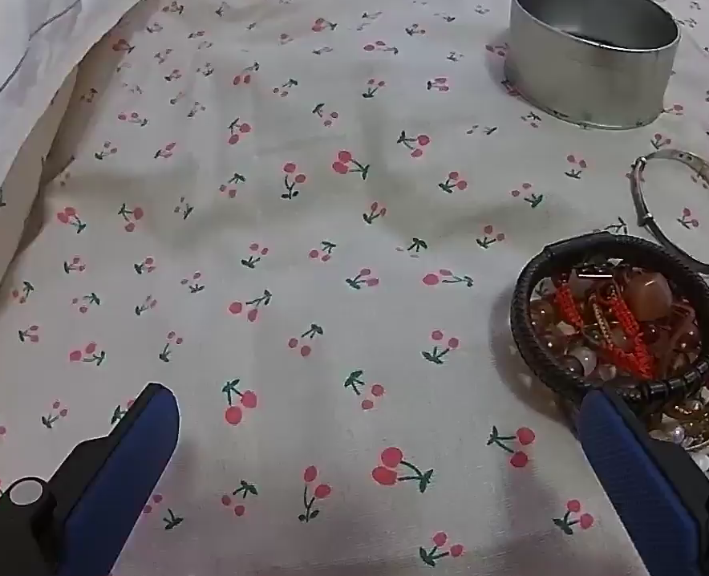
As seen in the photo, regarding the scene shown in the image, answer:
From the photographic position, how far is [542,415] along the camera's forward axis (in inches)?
5.84

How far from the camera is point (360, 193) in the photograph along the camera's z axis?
22.2 cm

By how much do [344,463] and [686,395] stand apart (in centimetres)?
11.3

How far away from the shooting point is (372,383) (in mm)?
165

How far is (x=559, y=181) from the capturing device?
0.203 m

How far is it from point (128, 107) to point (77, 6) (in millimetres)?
239

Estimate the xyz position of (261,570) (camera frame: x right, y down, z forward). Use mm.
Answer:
(-30, 90, 137)

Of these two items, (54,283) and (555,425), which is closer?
(555,425)

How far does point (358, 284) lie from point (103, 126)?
181 millimetres

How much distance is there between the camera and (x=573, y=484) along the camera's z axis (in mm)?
132

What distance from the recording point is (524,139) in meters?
0.219

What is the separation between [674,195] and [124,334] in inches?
10.13

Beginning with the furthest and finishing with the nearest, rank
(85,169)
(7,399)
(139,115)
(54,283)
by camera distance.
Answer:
(139,115), (85,169), (54,283), (7,399)

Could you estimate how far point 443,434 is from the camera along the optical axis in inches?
5.94

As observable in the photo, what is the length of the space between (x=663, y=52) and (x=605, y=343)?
15.2 centimetres

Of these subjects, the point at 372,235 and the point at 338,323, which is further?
the point at 372,235

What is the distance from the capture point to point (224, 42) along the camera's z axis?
1.026 ft

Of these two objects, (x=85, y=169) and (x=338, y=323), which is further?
(x=85, y=169)

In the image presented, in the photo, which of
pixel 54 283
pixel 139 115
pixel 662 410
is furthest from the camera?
pixel 139 115

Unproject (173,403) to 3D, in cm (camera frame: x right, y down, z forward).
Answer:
(-4.5, 2.9, 11.5)

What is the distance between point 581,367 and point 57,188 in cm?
26.7

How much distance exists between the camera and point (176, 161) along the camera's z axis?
0.789ft

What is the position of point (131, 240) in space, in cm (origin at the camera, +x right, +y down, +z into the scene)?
(-11.3, -2.3, 23.2)
